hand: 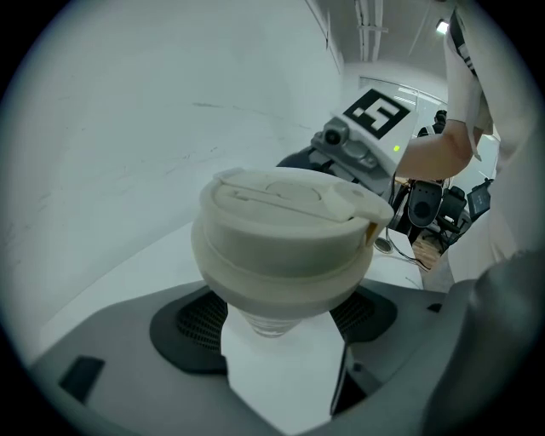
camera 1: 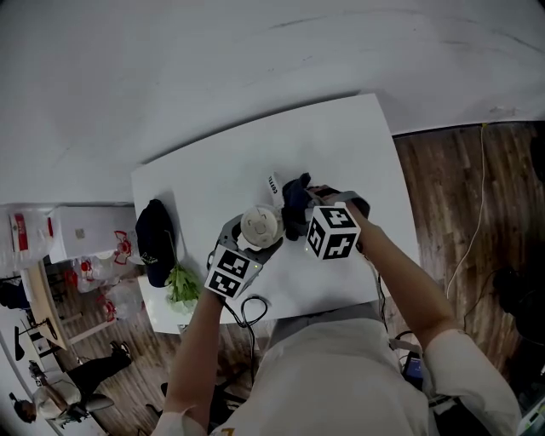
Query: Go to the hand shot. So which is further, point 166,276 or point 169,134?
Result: point 169,134
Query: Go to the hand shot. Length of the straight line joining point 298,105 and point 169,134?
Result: 791 millimeters
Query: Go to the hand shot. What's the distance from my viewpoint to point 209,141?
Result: 334 millimeters
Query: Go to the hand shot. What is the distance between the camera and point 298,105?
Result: 668 millimeters
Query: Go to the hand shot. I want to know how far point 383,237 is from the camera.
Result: 301 millimeters
